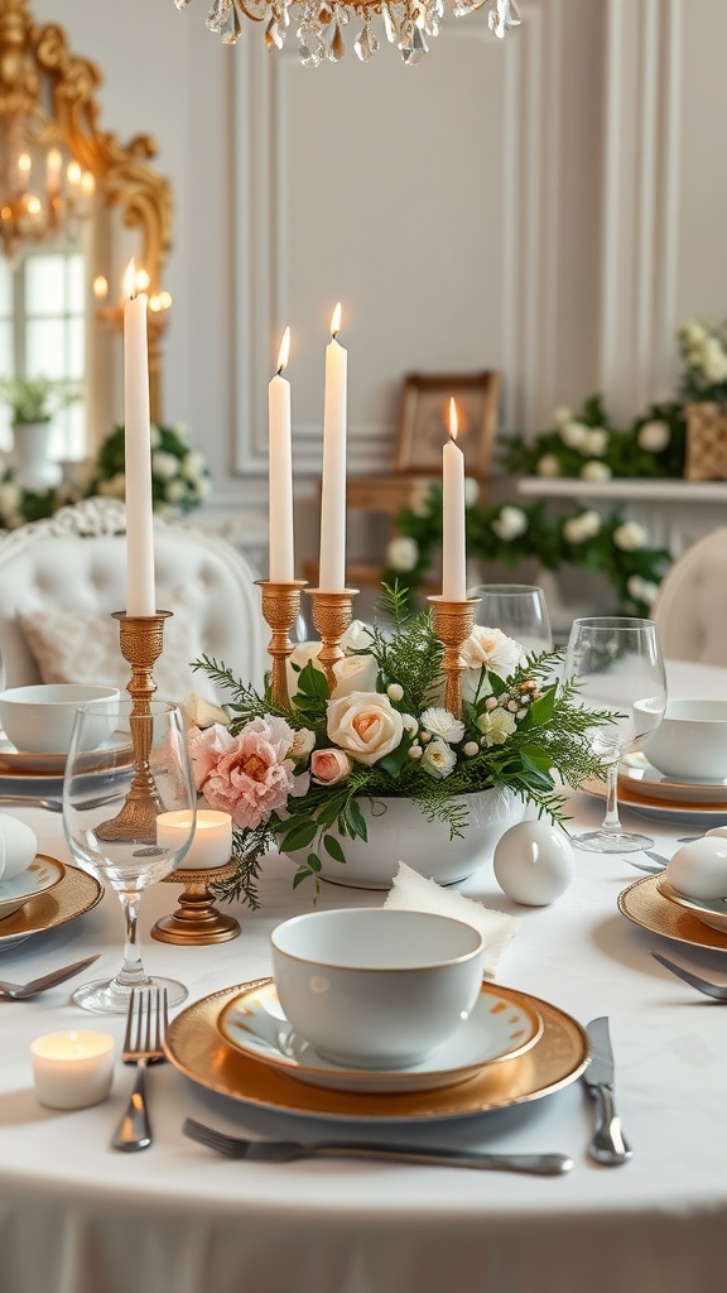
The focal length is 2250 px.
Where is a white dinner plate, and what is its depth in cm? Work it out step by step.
Location: (439, 1068)
Endpoints: (222, 1037), (533, 1044)
Size in pixels = √((533 − 222)² + (1044 − 1037)²) = 311 px
Actual size ≈ 22.9 cm
Distance = focal length × actual size / size in pixels = 2250 × 22.9 / 311 = 165.7 cm
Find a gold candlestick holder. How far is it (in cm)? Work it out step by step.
Location: (140, 724)
Endpoints: (135, 839), (143, 615)
Size in pixels = √((143 − 135)² + (839 − 615)²) = 224 px
Actual size ≈ 17.6 cm
Distance = focal length × actual size / size in pixels = 2250 × 17.6 / 224 = 176.8 cm
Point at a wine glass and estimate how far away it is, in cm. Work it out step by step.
Location: (125, 821)
Endpoints: (123, 1013), (128, 700)
Size in pixels = √((128 − 123)² + (1013 − 700)²) = 313 px
Actual size ≈ 24.5 cm
Distance = focal length × actual size / size in pixels = 2250 × 24.5 / 313 = 176.1 cm
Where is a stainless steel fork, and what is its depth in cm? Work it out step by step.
Location: (376, 1153)
Endpoints: (183, 1130), (571, 1166)
Size in pixels = √((571 − 183)² + (1166 − 1130)²) = 390 px
Actual size ≈ 26.6 cm
Distance = focal length × actual size / size in pixels = 2250 × 26.6 / 390 = 153.5 cm
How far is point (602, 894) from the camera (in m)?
2.120
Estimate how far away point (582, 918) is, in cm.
204.6
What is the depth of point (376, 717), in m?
1.975
